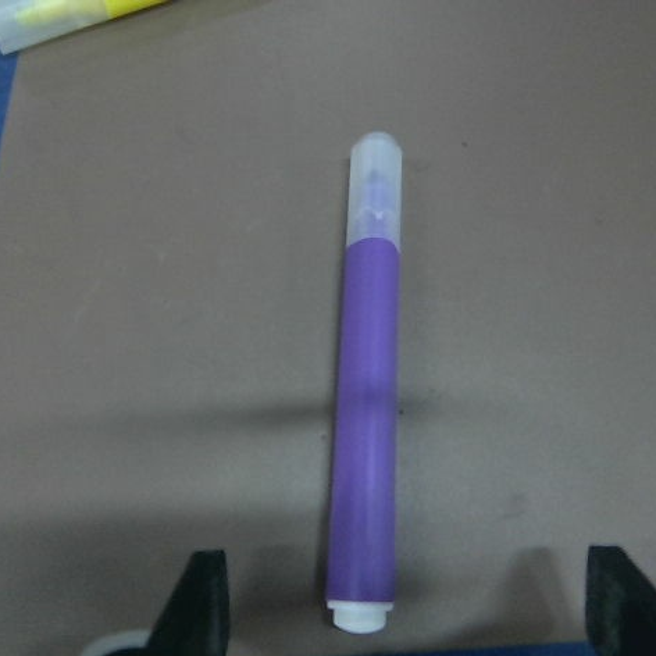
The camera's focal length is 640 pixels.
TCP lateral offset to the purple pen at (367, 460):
0.9 centimetres left
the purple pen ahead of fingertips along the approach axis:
0.6 centimetres
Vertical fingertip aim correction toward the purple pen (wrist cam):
Up
